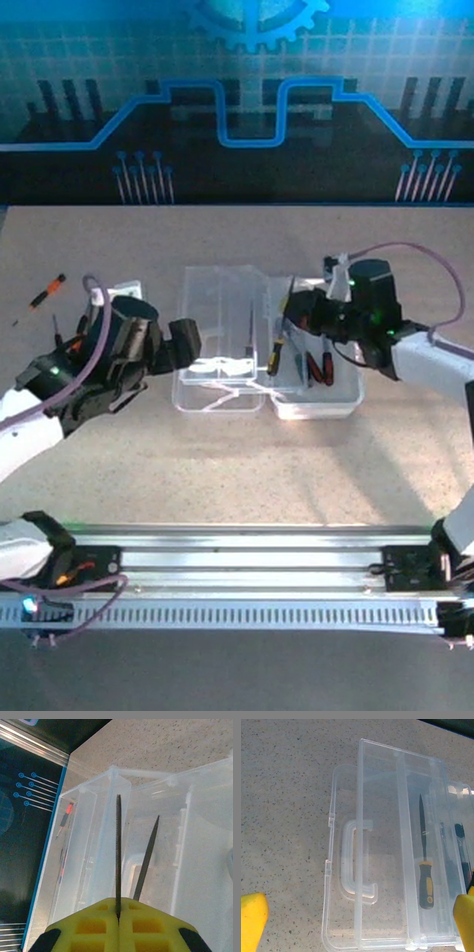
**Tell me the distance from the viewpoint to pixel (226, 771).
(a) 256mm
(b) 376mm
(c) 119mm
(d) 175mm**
c

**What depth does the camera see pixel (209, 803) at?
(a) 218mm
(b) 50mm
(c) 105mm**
a

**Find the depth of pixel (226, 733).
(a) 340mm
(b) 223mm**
b

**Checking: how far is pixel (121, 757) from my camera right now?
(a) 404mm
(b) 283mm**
a

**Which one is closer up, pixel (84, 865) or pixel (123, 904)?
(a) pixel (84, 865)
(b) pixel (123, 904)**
b

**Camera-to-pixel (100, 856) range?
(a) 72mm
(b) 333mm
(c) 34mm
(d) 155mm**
d

